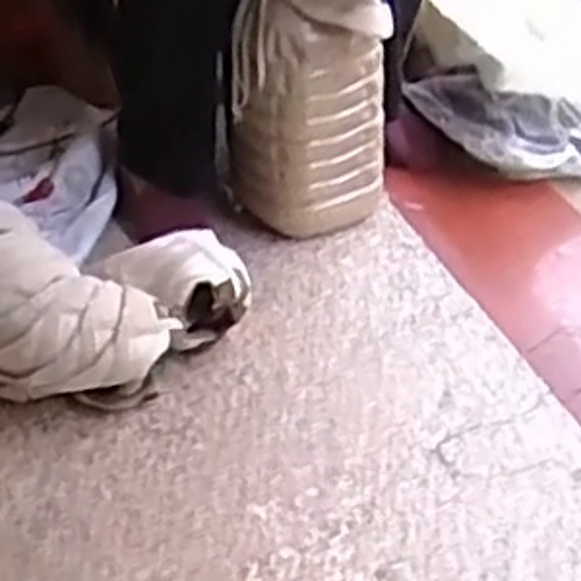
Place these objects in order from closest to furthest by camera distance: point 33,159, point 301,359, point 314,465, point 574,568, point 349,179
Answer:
point 574,568 < point 314,465 < point 301,359 < point 349,179 < point 33,159

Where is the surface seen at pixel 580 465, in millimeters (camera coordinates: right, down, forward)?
(296, 179, 1146)

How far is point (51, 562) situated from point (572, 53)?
44.85 inches

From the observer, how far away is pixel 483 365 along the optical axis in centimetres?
127.7

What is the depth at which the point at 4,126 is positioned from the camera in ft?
6.014

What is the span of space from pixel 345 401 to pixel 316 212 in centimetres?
35.4

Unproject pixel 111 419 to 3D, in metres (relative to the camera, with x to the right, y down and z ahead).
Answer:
(-0.196, 0.141, 1.234)

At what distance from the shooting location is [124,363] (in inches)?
46.67

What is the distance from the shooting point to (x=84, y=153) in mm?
1629

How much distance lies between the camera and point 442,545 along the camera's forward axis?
1061mm

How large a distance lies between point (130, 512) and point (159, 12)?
0.691m

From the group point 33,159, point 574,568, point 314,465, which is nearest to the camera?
point 574,568

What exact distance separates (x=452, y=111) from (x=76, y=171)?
53.4 centimetres

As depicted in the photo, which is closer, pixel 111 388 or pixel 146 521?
pixel 146 521

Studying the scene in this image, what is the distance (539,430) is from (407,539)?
8.32 inches

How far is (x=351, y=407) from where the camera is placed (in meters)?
1.234

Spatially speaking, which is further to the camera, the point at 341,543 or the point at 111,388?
the point at 111,388

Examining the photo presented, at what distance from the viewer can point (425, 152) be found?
1637 mm

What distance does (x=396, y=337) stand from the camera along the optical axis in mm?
1332

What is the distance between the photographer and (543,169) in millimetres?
1557

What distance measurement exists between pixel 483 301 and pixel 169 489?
468 mm

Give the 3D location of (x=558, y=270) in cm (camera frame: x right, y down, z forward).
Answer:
(33.8, -2.5, 142.5)

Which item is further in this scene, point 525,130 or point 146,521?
point 525,130
